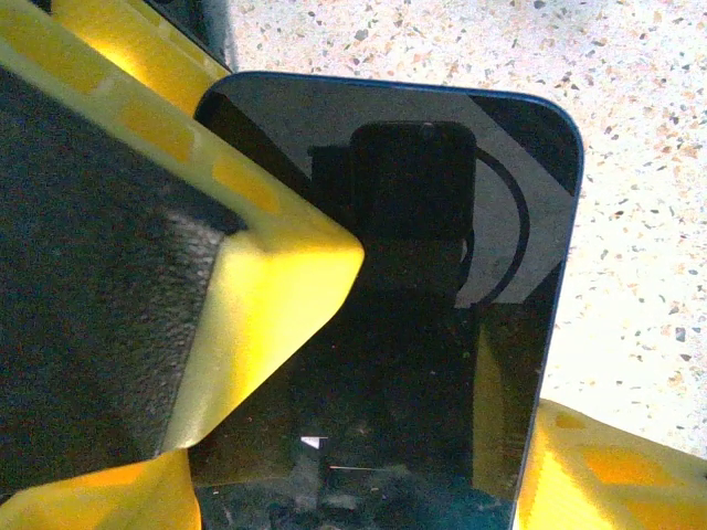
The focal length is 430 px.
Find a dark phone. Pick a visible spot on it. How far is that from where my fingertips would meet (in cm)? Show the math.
Where the fingertips would meet: pixel (361, 429), depth ≈ 9.3 cm
Dark phone: pixel (413, 168), depth ≈ 7.5 cm
Ahead = object depth − fingertip depth = 7.5 − 9.3 = -1.8 cm
Right of the fingertips ≈ 0.9 cm
Down from the fingertips ≈ -5.2 cm
Straight-line distance = √(ahead² + right² + down²) = √((-1.8)² + 0.9² + (-5.2)²) = 5.6 cm
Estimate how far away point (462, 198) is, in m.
0.08
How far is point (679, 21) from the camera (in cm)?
13.9
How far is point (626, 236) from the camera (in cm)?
14.5
